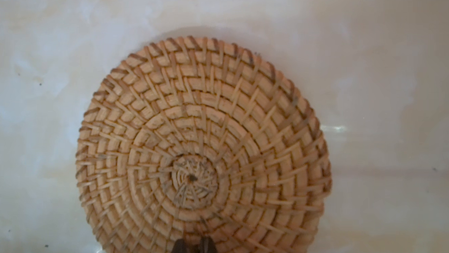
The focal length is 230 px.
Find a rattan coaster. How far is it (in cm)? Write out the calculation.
Position in the image: (201, 155)
Endpoints: (76, 155), (331, 179)
Span in the image = sqrt((331 - 76)^2 + (179 - 155)^2) = 256 px
Actual span: about 10.7 cm
Distance from the camera = focal length * actual span / span in the image = 230 * 10.7 / 256 = 9.6 cm
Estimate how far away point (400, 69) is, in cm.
8.3
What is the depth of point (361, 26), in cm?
8.5
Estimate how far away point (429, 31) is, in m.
0.081
